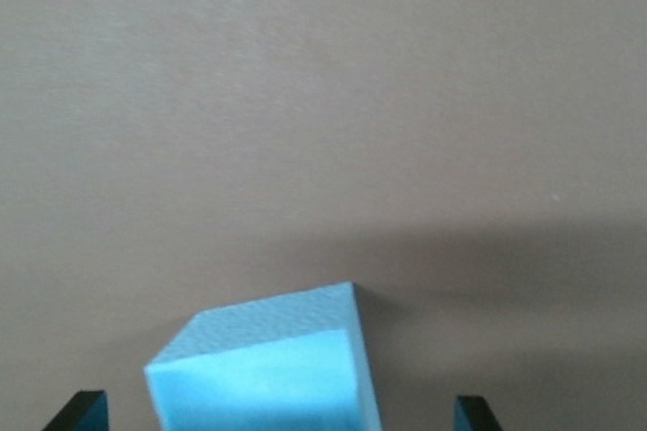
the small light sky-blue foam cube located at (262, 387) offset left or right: left 0.005 metres
